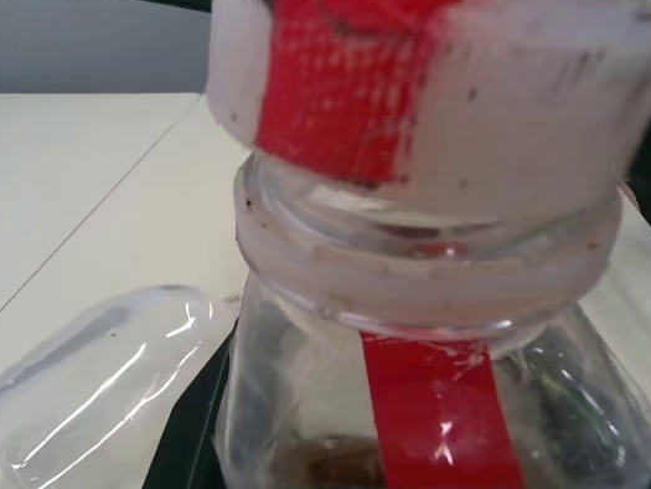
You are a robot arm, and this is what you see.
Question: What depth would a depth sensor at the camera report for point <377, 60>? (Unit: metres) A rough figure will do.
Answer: Depth: 0.13 meters.

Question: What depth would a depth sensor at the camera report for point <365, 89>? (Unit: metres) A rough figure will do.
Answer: Depth: 0.13 meters.

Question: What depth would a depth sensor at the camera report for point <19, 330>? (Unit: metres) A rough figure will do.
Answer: Depth: 0.26 meters.

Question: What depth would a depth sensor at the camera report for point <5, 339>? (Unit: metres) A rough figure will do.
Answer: Depth: 0.26 meters.

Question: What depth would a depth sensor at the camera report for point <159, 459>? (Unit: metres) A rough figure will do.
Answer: Depth: 0.06 meters.

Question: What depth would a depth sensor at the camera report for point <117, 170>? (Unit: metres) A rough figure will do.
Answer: Depth: 0.42 meters.

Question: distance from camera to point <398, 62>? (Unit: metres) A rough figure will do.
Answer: 0.13 meters, roughly.

